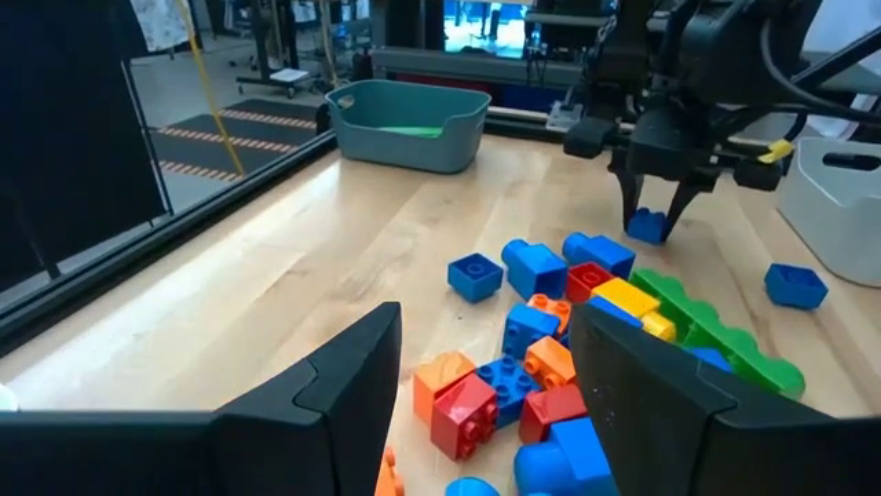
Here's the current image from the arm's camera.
Toward the green block at (702, 332): must the blue block at (472, 273) shift left or right in the frame?
Answer:
right
To get to the blue block at (472, 273), must the yellow block at (616, 290) move right or left in the picture?
Answer:
left
